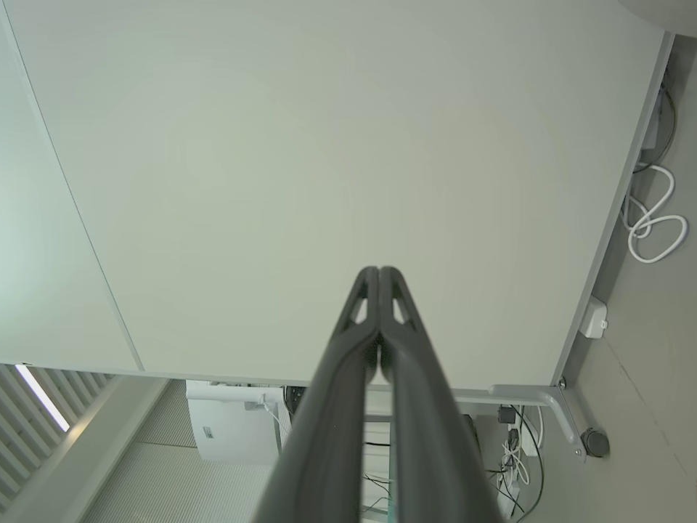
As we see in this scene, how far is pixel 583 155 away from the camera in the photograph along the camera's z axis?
63.6 cm

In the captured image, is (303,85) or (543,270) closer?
(303,85)

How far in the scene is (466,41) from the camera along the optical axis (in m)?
0.57

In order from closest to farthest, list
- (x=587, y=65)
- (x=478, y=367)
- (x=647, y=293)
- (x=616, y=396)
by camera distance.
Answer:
(x=587, y=65) → (x=647, y=293) → (x=616, y=396) → (x=478, y=367)

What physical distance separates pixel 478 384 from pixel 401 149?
27.09 inches

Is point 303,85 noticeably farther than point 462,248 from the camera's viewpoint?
No

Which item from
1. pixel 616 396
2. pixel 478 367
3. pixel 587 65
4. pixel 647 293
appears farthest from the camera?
pixel 478 367

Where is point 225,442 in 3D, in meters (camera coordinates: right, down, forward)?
(-0.516, 0.759, 1.532)

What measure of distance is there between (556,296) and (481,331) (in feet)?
0.66

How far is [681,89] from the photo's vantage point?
578 mm

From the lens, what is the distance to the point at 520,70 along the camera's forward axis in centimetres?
58.3

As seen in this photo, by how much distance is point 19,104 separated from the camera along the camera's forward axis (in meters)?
0.71

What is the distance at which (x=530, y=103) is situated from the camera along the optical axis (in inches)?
23.86

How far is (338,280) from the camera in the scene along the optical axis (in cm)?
84.5

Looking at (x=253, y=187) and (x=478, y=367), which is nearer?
(x=253, y=187)

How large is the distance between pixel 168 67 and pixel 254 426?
4.303 ft

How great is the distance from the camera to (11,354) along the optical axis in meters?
1.11

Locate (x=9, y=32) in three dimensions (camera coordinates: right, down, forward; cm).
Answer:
(-61.0, -41.2, 64.7)

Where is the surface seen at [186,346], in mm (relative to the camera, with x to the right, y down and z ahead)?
(-441, 234, 1011)

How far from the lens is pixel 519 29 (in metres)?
0.55

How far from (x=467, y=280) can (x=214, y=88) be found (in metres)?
0.65

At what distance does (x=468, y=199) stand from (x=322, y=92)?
1.140ft

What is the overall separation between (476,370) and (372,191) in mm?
579
